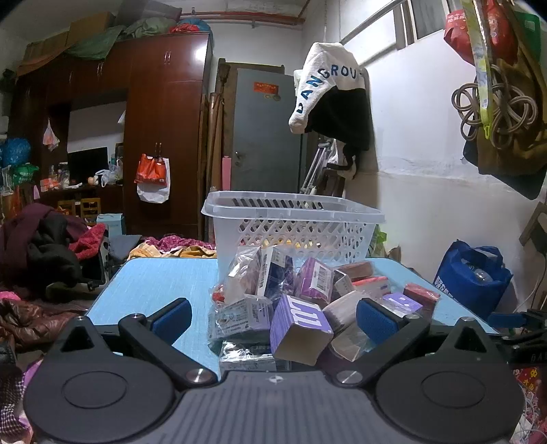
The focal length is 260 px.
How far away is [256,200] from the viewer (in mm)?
511

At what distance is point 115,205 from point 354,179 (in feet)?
7.26

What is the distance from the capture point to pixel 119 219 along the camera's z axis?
2114mm

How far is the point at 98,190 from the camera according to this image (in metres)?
2.12

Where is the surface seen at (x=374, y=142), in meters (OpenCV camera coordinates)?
(0.562, -0.554, 1.283)

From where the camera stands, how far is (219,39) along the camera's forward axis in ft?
7.62

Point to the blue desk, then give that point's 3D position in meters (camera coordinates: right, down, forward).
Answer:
(154, 287), at (-0.185, 0.070, 0.359)

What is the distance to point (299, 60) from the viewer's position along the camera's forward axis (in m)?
2.54

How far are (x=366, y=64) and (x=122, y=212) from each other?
2468 millimetres

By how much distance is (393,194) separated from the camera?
1148mm

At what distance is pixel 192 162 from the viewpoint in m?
2.24

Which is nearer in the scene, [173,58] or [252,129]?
[173,58]

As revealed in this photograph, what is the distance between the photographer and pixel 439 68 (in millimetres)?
695

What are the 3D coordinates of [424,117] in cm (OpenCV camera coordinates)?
(64.0, -53.0, 86.1)

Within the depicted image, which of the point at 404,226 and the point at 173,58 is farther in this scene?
the point at 173,58

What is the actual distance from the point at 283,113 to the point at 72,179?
252.7 cm

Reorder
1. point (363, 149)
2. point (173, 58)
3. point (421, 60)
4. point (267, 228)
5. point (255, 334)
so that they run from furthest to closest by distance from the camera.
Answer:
point (173, 58) → point (363, 149) → point (421, 60) → point (267, 228) → point (255, 334)

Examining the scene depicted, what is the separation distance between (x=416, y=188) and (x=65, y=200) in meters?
3.08
